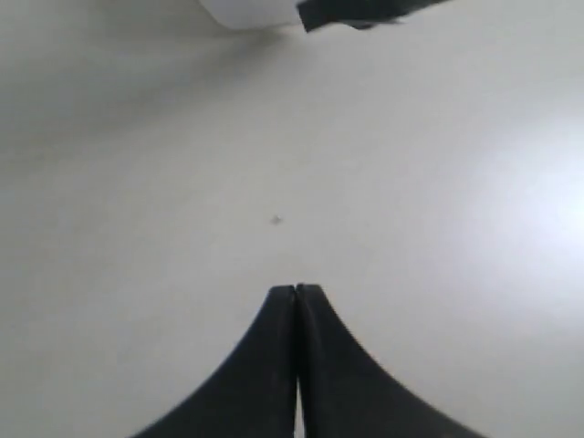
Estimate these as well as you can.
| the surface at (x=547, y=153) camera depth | 43cm |
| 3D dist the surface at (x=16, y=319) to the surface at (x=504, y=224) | 35cm |
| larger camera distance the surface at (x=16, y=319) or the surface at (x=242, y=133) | the surface at (x=242, y=133) |
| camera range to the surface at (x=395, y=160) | 37cm |
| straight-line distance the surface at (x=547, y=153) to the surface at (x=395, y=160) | 17cm |
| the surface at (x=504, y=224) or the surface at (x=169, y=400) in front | the surface at (x=169, y=400) |
